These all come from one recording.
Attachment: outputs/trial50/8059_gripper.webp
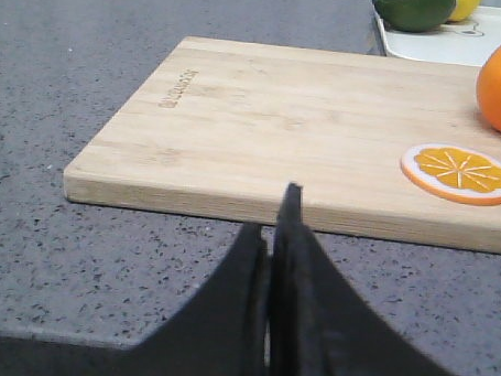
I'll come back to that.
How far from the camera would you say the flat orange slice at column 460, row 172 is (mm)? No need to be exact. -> 274
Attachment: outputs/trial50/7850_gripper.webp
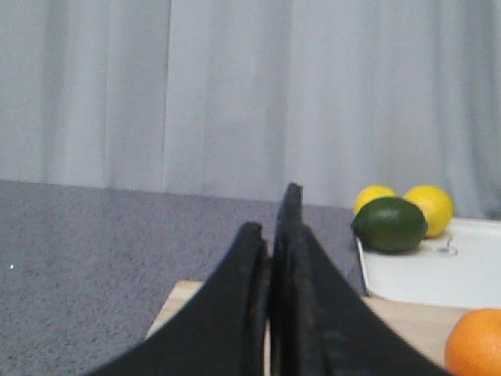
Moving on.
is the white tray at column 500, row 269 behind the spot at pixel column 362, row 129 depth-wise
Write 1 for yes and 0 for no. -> 0
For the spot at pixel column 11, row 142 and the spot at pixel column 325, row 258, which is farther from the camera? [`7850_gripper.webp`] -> spot at pixel column 11, row 142
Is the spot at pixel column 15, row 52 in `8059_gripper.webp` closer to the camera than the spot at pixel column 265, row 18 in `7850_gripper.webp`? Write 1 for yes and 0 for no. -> 1
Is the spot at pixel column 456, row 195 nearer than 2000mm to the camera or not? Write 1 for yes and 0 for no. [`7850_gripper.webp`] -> 1
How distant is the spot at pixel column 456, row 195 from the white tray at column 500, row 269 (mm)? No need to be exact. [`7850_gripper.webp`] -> 203
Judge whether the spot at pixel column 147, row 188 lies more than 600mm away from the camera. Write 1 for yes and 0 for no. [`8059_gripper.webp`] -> 0
